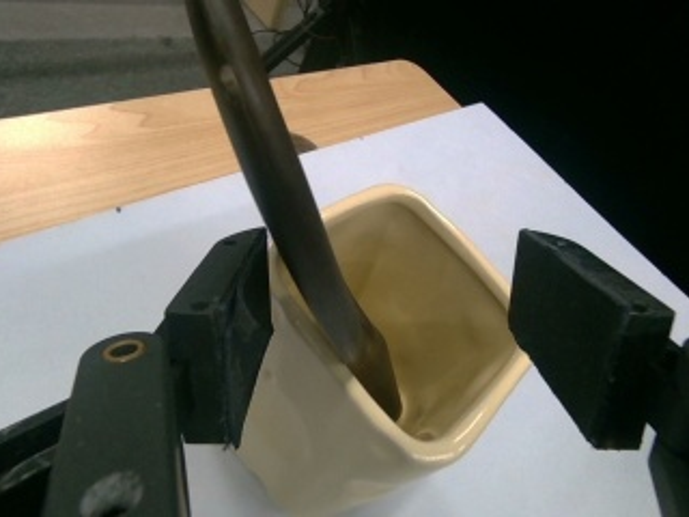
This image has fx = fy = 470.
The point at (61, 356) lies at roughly 20 cm from the camera.
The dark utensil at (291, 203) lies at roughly 8 cm from the camera.
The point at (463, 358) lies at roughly 19 cm from the camera.
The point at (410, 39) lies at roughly 122 cm from the camera.
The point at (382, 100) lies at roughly 48 cm from the camera.
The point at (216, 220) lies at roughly 27 cm from the camera.
